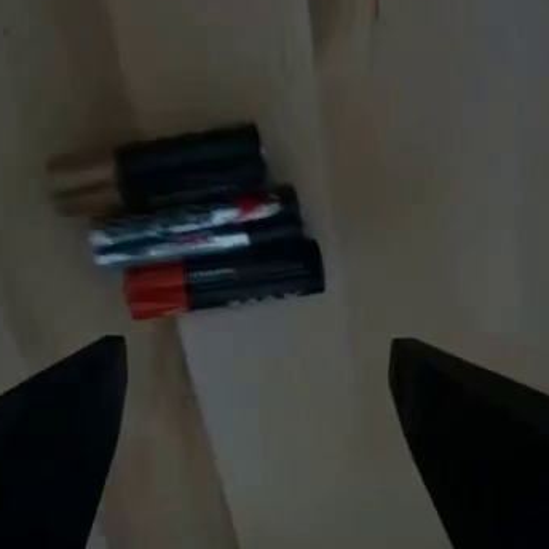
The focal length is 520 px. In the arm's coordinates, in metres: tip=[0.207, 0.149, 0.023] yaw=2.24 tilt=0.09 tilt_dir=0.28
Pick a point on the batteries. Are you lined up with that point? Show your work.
Batteries: at (200, 241)
Going straight down, the gripper lands at: (256, 292)
Gap right in the image ≈ -0.013 m
Gap up in the image ≈ 0.021 m
Image right, in the arm's axes = (cos(yaw), sin(yaw)) = (cos(2.24), sin(2.24)) = (-0.620, 0.784)
Image up, in the arm's axes = (-sin(yaw), cos(yaw)) = (-0.784, -0.620)
Move = gap right × image right + gap up × image up = -0.013 × (-0.620, 0.784) + 0.021 × (-0.784, -0.620) = (-0.008, -0.023) m
Target = tip + move = (0.207, 0.149) + (-0.008, -0.023) = (0.199, 0.126) m
Length of the move = √((-0.008)² + (-0.023)²) = 0.024 m
Lined up (within 0.02 m)? 0.024 ≥ 0.02, so no
